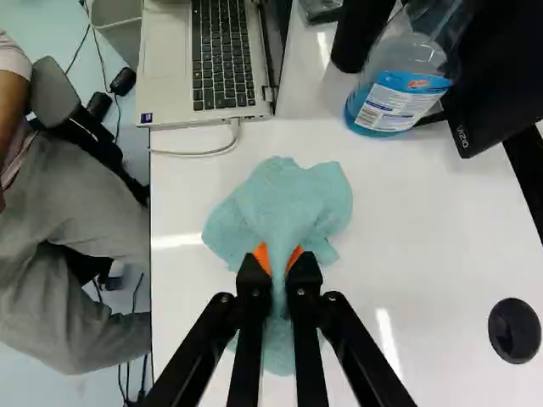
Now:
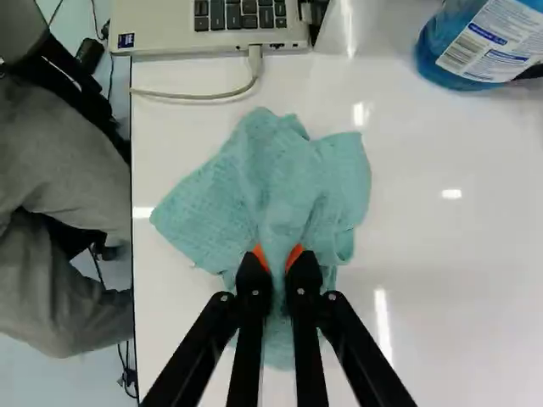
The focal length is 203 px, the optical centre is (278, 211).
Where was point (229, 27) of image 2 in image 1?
[217, 107]
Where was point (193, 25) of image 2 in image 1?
[192, 107]
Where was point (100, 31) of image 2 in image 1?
[109, 86]
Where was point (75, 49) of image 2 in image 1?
[86, 101]
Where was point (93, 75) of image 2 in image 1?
[103, 124]
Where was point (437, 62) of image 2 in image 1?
[355, 122]
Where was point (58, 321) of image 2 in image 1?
[71, 339]
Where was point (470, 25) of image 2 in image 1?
[366, 101]
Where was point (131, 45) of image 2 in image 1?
[150, 121]
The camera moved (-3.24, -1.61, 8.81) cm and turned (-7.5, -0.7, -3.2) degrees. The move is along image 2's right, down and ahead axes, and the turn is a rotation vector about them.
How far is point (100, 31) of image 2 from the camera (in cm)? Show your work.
Match in image 1: (109, 86)
Lens distortion: too large to triangulate
Estimated depth ≈ 100.7 cm
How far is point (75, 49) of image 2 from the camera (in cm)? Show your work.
Match in image 1: (86, 101)
Lens distortion: too large to triangulate
Estimated depth ≈ 103.1 cm
